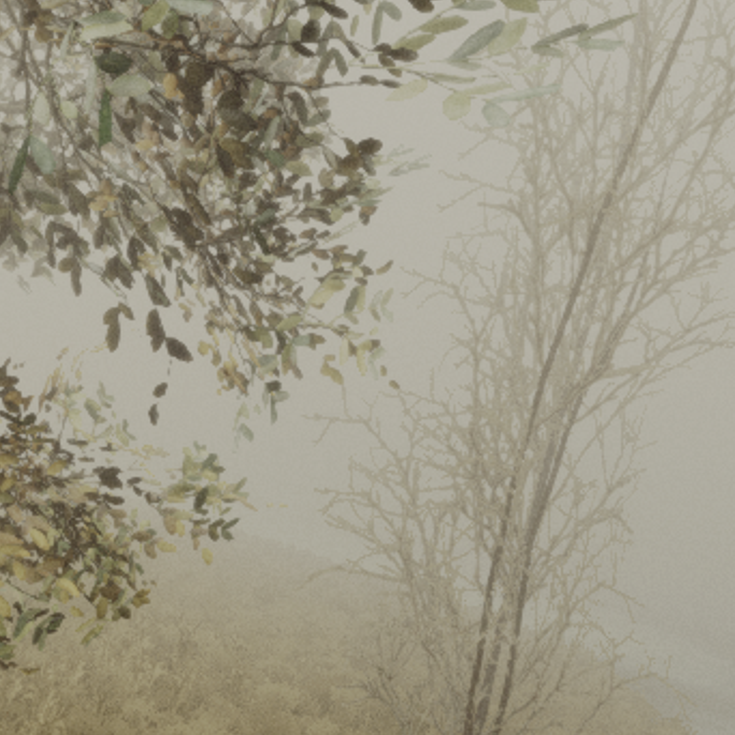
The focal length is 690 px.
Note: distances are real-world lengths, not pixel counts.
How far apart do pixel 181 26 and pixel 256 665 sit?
36.9 feet

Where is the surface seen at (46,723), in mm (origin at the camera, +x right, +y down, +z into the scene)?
(-3323, 3672, 6445)

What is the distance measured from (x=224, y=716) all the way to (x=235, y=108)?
328 inches

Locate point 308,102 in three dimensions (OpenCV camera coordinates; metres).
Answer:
(-0.90, -3.61, 9.68)

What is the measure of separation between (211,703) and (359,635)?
8.57 m

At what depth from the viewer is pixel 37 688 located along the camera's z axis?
23.4 feet

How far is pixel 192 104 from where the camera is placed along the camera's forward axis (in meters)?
3.34

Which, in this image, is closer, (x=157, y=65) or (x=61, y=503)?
(x=157, y=65)

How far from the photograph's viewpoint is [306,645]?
1496 cm

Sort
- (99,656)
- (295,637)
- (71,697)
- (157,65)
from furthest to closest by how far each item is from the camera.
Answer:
(295,637) > (99,656) > (71,697) > (157,65)

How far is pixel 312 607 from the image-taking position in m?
18.9

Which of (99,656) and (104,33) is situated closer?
(104,33)

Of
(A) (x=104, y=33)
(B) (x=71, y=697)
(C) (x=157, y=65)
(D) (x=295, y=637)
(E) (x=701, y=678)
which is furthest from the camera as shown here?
(E) (x=701, y=678)

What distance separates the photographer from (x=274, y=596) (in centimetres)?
1893

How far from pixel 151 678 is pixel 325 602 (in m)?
12.8

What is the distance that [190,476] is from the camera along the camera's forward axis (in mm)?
5518

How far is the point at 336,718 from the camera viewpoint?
10475 mm

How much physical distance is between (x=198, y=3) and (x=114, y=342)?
10.1 ft

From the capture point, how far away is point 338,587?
1028 inches

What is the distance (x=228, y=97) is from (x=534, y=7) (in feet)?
4.67

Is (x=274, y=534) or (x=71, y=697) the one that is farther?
(x=274, y=534)
